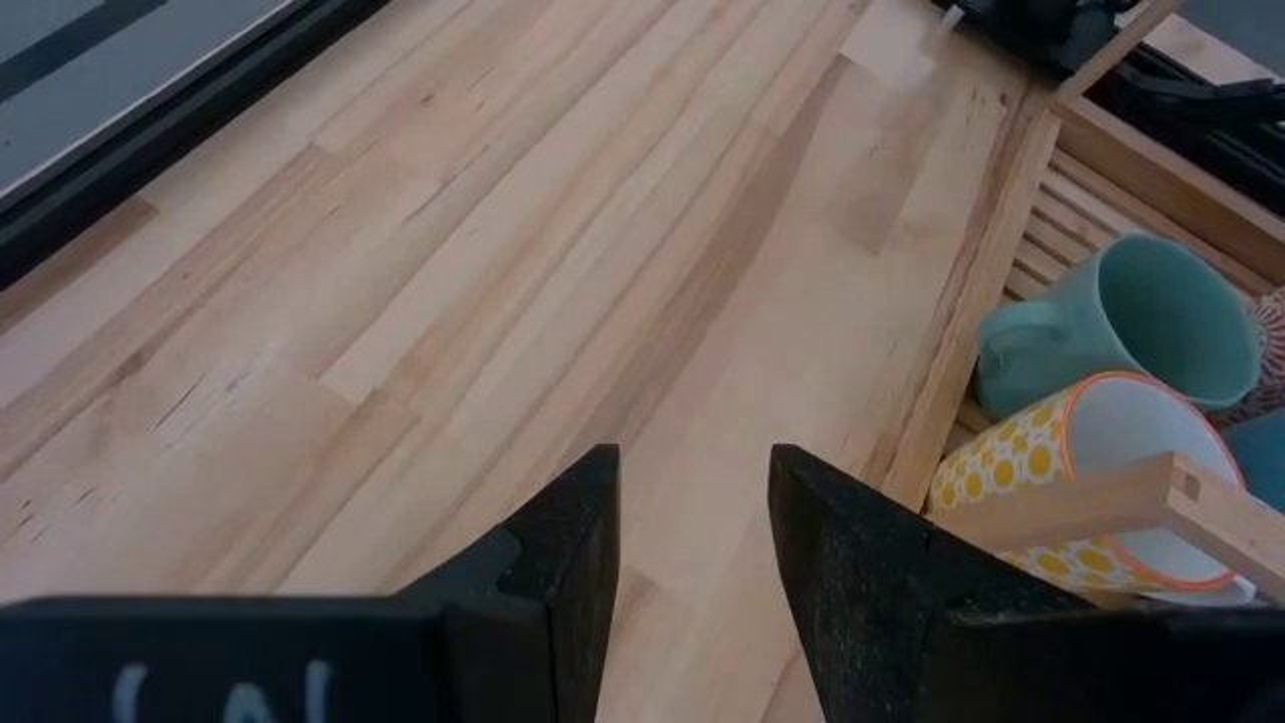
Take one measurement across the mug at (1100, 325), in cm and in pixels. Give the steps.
Physical size: about 12.8 cm
Edge pixels: (982, 330), (1249, 320)
Apparent size = sqrt((1249 - 982)^2 + (330 - 320)^2) = 267 px
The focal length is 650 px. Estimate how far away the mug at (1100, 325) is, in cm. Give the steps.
Depth = focal length * physical size / apparent size = 650 * 12.8 / 267 = 31.2 cm
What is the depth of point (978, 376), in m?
0.370
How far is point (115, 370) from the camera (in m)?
0.282
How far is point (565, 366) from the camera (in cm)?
33.1
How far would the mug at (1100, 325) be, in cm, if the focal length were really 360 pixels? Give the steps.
Depth = focal length * physical size / apparent size = 360 * 12.8 / 267 = 17.3 cm
